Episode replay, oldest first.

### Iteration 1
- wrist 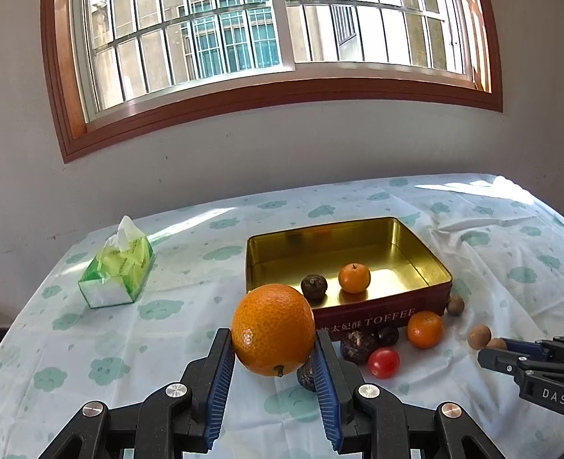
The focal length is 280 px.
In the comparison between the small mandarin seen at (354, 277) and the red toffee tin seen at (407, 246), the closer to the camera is the small mandarin.

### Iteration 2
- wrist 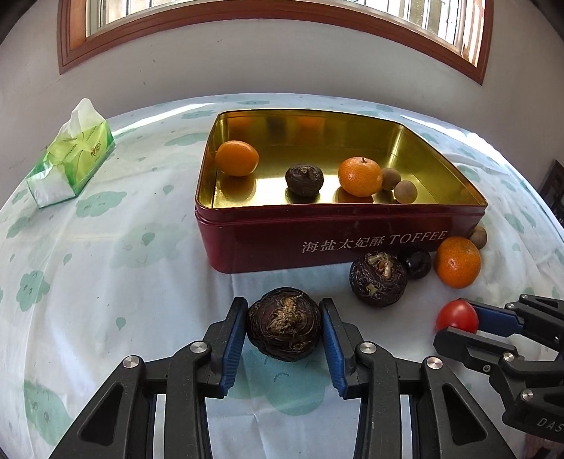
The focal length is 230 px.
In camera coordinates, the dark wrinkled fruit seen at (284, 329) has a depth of 4 inches.
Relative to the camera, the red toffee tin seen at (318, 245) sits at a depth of 5 inches.
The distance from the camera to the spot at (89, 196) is 8 inches.
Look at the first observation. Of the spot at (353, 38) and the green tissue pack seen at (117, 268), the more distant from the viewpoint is the spot at (353, 38).

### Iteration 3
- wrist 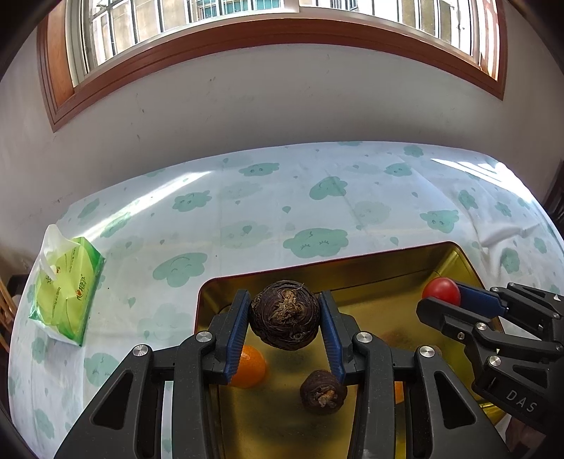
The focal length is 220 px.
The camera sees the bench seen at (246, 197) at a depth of 12 inches.
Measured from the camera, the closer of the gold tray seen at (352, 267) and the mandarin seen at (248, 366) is the mandarin.
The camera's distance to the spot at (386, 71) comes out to 15 inches.

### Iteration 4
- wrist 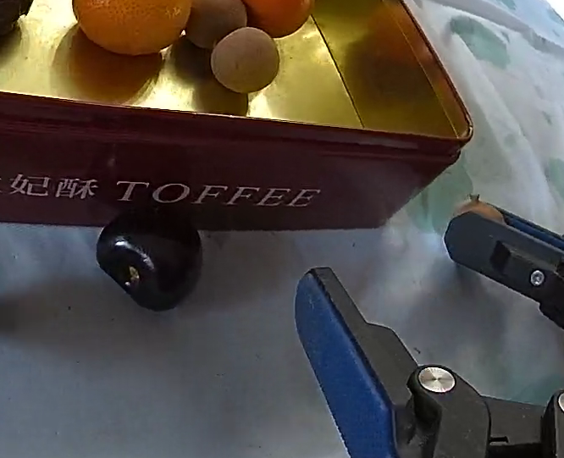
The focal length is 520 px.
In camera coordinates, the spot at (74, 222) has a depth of 5 inches.

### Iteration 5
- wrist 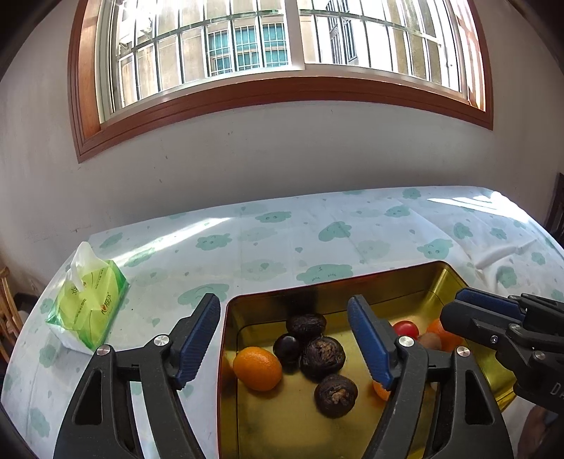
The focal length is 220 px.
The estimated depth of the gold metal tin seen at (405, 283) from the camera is 8 inches.
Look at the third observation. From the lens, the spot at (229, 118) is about 18 inches away.
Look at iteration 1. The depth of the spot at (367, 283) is 13 inches.
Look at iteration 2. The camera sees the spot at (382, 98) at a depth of 24 inches.
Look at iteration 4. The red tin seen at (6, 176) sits 4 inches from the camera.
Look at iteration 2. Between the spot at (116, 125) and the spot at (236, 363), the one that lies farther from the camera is the spot at (116, 125).
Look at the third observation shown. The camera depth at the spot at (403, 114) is 18 inches.
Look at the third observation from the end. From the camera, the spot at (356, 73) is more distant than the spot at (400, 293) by 8 inches.
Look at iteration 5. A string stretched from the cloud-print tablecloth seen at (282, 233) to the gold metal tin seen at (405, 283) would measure 8 inches.
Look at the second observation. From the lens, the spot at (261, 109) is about 9 inches away.
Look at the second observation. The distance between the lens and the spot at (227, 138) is 10 inches.
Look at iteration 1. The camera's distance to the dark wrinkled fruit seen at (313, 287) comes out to 14 inches.
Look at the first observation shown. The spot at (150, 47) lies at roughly 31 inches from the camera.
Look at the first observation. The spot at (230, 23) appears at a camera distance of 31 inches.
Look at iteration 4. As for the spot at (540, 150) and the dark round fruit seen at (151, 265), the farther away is the spot at (540, 150).
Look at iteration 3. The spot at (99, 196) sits 14 inches from the camera.
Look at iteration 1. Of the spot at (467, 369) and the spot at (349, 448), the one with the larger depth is the spot at (467, 369).
